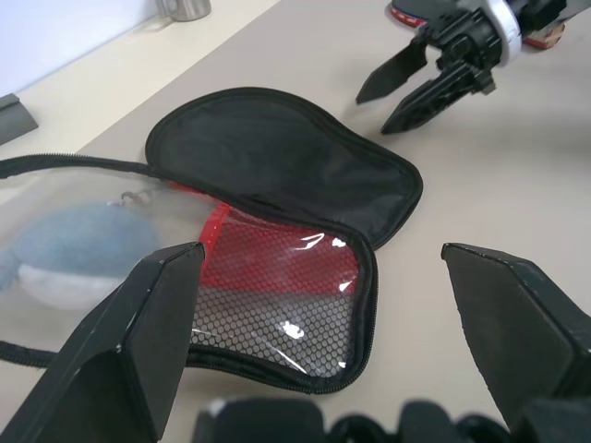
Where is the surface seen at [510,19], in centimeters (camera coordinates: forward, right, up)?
(25.7, 15.5, 14.9)

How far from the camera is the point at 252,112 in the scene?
375 millimetres

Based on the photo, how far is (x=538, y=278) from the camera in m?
0.073

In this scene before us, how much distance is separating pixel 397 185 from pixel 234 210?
5.24 inches

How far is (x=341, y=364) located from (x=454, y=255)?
10.8cm

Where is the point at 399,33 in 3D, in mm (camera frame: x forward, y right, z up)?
(487, 141, 260)

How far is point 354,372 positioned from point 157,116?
13.94 inches

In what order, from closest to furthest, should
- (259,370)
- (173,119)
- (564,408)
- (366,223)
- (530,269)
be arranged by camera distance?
1. (564,408)
2. (530,269)
3. (259,370)
4. (366,223)
5. (173,119)

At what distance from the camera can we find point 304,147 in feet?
1.104

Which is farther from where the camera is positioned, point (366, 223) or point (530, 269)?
point (366, 223)

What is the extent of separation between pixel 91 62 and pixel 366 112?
43.4 centimetres

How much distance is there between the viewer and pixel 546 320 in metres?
0.064

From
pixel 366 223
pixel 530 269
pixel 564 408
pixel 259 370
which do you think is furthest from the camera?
pixel 366 223

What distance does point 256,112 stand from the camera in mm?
374

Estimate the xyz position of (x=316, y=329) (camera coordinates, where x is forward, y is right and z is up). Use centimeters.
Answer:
(19.7, 1.2, -5.6)

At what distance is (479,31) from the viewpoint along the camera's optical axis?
26.4 cm

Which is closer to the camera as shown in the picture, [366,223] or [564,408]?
[564,408]

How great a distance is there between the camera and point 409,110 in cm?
29.3

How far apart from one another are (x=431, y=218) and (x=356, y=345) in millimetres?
139

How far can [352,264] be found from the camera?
0.737 feet

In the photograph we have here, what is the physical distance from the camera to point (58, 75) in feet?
1.714

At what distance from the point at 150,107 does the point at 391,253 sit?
0.327 metres

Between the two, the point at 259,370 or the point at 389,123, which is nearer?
the point at 259,370
